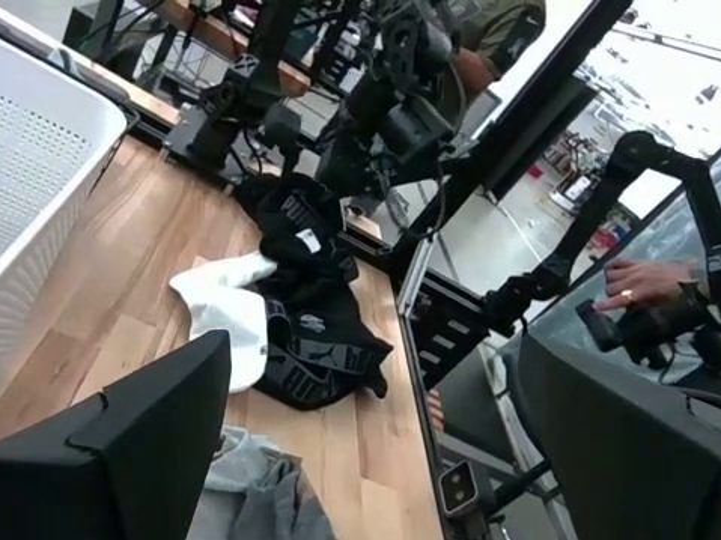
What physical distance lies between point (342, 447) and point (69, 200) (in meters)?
0.377

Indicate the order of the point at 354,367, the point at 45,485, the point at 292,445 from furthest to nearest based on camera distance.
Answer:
the point at 354,367, the point at 292,445, the point at 45,485

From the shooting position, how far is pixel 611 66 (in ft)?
15.426

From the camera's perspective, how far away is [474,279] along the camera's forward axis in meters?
3.902

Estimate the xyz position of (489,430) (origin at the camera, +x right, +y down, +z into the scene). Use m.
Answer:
(0.685, 0.860, 2.637)

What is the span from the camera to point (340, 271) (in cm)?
68.2

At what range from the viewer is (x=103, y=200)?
0.556 metres

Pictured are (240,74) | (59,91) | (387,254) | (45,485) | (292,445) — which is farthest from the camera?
(387,254)

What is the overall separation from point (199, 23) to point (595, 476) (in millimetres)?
1837

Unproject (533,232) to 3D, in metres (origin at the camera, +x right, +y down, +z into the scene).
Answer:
(1.704, -0.372, 4.955)

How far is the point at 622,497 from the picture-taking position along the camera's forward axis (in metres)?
0.075

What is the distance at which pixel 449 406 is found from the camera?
8.504 ft

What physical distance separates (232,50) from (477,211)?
3.869m

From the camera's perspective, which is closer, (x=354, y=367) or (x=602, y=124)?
(x=354, y=367)

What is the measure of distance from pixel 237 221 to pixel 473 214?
4539 mm

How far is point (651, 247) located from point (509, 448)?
1.244 m

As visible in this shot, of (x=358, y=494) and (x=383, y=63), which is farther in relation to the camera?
(x=383, y=63)

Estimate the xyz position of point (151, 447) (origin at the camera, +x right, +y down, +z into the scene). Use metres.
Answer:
(-0.030, 0.025, 0.067)

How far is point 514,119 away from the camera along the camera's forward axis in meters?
0.740

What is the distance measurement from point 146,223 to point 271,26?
0.317 m

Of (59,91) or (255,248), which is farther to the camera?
(255,248)

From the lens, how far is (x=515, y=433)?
8.867 ft

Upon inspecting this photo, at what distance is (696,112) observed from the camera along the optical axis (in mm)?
4030
